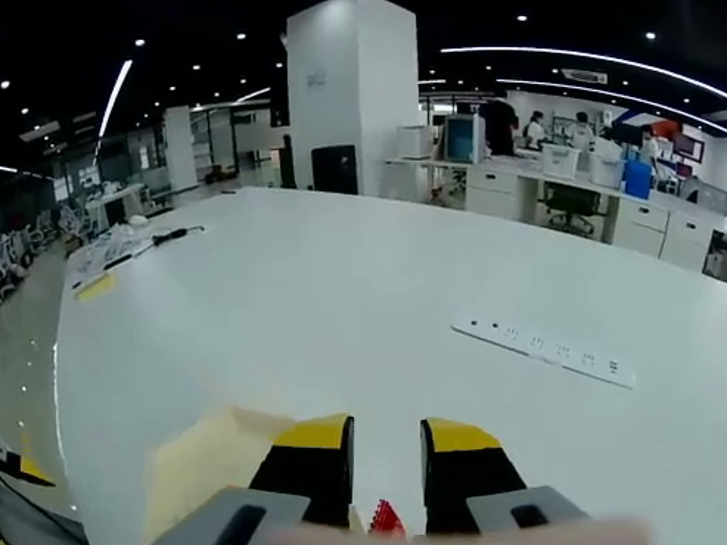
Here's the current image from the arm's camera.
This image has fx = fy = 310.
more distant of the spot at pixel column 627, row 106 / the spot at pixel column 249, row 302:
the spot at pixel column 627, row 106
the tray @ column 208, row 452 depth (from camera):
10.3 inches
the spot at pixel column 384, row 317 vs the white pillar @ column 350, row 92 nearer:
the spot at pixel column 384, row 317
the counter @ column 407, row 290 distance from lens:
22.2 inches
